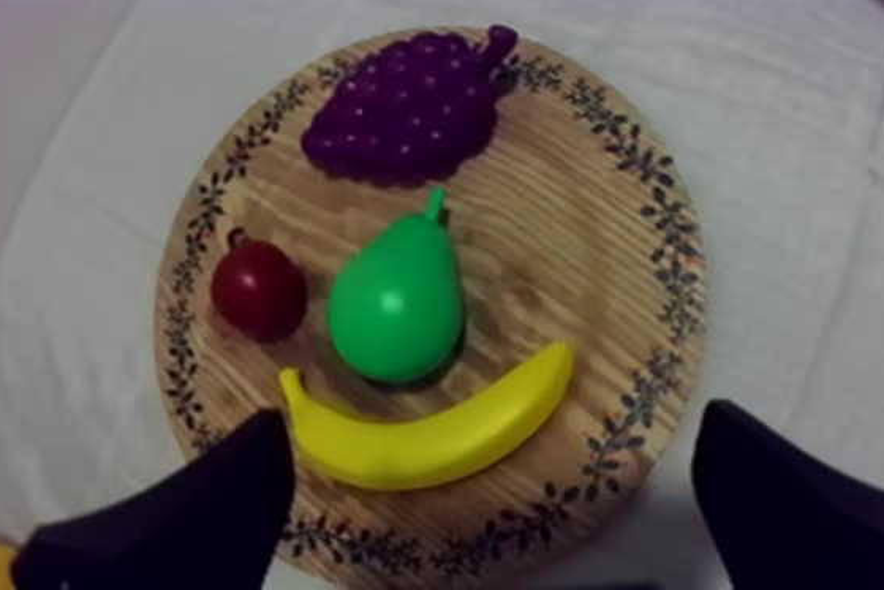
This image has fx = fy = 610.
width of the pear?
63 millimetres.

